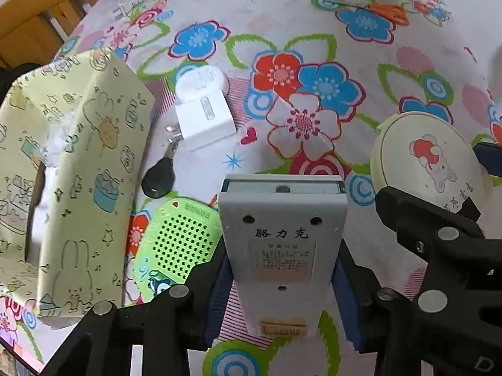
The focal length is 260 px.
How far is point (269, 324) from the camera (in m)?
0.14
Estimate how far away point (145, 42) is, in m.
0.29
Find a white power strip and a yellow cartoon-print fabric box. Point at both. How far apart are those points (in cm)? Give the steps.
White power strip: at (283, 224), depth ≈ 8.8 cm
Yellow cartoon-print fabric box: at (89, 95), depth ≈ 13.7 cm
Offset in the image plane ≈ 14.8 cm
Depth offset = 13.7 − 8.8 = 4.9 cm
Total distance = √(offset in the image plane² + depth offset²) = √(14.8² + 4.9²) = 15.6 cm
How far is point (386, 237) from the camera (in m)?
0.20
